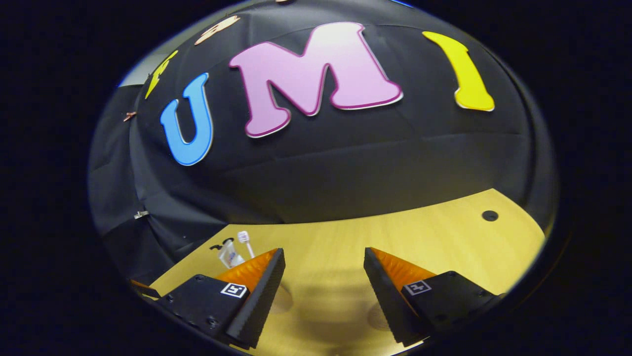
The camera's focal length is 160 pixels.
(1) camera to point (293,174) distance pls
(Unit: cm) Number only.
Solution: 39
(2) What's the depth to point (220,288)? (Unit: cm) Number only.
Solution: 6
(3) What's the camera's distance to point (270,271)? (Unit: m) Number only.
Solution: 0.10
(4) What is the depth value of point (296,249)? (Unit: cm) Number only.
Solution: 37
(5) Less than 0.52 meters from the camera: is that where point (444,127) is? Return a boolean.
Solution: true
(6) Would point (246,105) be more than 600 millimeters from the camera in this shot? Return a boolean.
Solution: false
